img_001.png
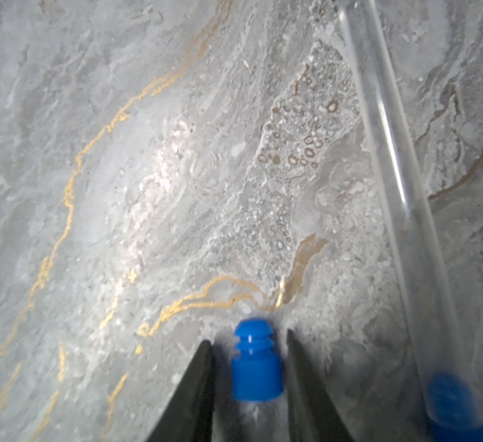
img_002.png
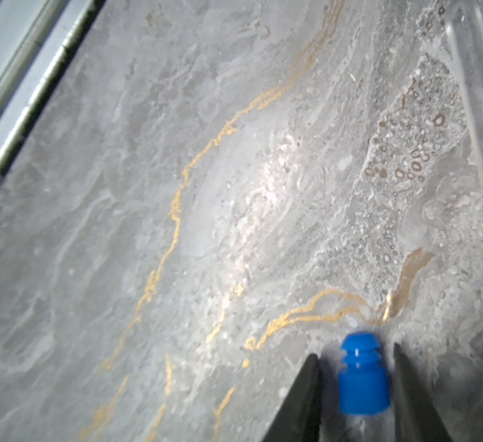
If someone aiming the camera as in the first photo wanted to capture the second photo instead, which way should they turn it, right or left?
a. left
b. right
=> a.
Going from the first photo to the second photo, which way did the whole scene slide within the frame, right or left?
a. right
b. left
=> a.
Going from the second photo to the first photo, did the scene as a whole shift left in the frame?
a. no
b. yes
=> b.
